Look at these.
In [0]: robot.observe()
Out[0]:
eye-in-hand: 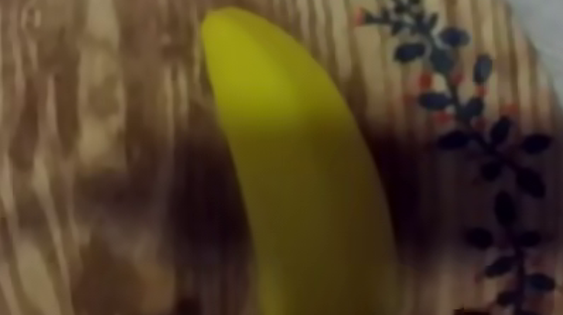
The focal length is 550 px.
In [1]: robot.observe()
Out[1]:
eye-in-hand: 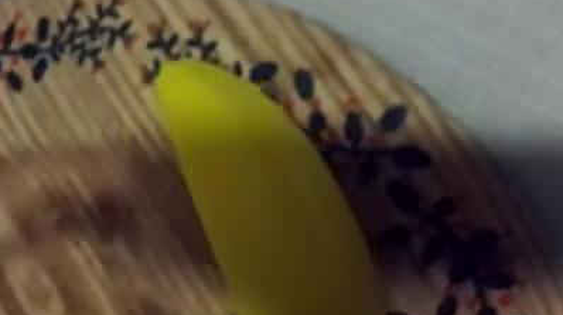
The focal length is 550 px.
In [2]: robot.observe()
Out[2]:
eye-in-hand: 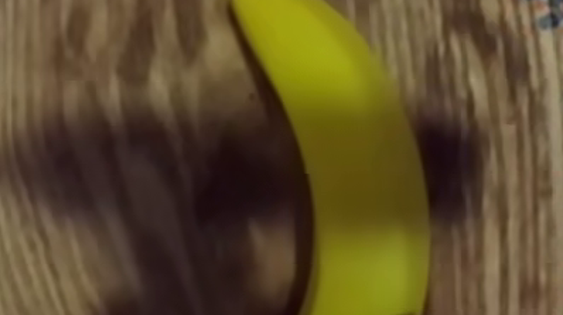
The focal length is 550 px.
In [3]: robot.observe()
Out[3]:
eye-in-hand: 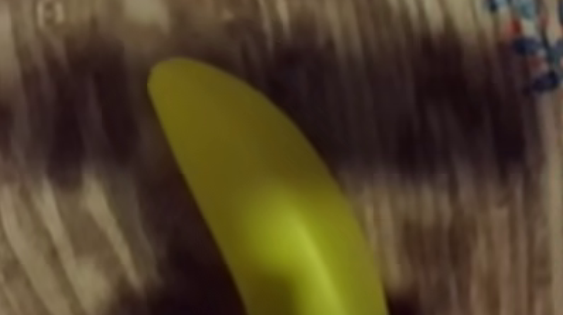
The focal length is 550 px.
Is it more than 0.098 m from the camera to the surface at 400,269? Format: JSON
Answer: {"value": true}
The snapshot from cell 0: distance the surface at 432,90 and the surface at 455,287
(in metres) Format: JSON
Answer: {"value_m": 0.055}
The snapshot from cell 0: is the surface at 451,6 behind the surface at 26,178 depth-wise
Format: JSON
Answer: {"value": false}
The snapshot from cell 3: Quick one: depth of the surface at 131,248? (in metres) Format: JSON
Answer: {"value_m": 0.157}
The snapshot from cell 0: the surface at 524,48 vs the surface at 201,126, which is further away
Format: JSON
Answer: {"value": "surface at 201,126"}
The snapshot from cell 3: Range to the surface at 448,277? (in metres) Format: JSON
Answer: {"value_m": 0.149}
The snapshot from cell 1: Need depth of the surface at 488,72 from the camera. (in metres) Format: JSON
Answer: {"value_m": 0.132}
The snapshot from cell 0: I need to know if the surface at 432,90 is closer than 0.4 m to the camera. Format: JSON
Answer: {"value": true}
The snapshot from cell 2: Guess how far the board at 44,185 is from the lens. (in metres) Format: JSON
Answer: {"value_m": 0.182}
